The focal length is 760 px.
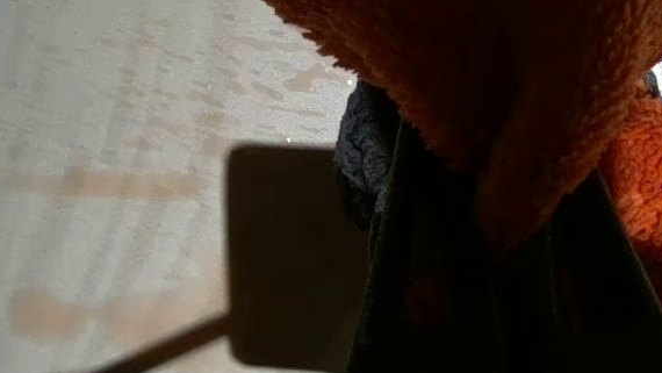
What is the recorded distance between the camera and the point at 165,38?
17.3 cm

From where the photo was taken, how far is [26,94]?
0.601 ft

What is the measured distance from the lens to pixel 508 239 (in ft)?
0.29

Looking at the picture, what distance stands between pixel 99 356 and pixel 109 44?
76 millimetres

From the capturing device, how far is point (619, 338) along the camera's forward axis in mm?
77

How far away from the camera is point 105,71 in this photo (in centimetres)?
17.8

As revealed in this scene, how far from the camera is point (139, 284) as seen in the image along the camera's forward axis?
0.618 feet

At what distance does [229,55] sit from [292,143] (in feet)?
0.08

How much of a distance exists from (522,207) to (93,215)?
0.12m

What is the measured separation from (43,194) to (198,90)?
0.152ft

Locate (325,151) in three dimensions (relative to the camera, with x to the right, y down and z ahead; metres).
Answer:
(-0.001, -0.008, 0.171)

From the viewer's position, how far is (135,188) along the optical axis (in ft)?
0.60

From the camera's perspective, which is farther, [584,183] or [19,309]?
[19,309]

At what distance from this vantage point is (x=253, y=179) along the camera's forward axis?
0.578 feet

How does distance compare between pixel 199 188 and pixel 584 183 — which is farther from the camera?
pixel 199 188

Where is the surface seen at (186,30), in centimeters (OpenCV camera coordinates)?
(-3.2, -3.5, 17.2)

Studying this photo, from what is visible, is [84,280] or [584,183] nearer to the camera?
[584,183]

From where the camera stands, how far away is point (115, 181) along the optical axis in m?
0.18

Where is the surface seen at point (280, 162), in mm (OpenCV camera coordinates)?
(-11, -6, 174)

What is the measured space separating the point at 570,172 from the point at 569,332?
0.02 meters
